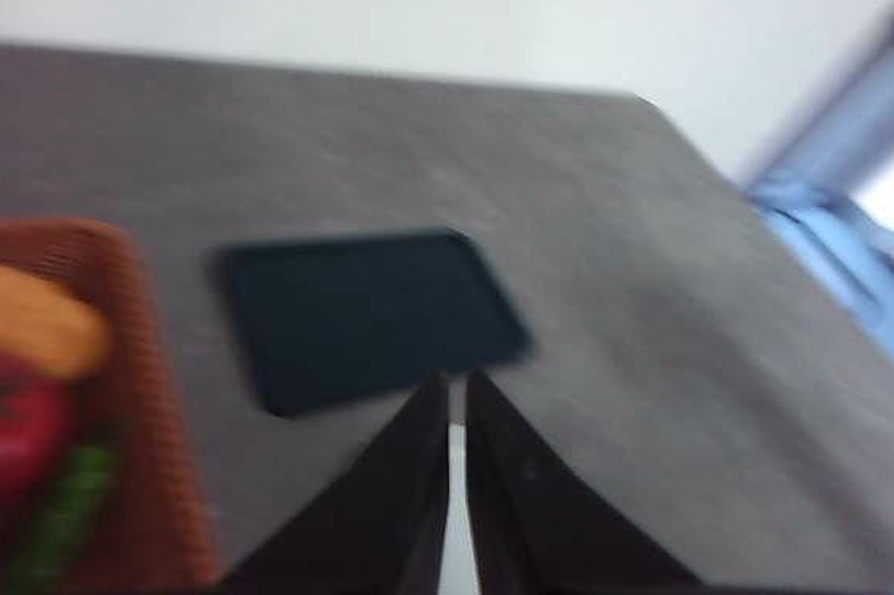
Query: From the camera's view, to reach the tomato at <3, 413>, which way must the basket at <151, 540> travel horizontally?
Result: left
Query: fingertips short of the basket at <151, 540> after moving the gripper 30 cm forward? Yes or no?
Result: no
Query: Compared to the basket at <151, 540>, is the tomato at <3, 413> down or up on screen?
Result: up
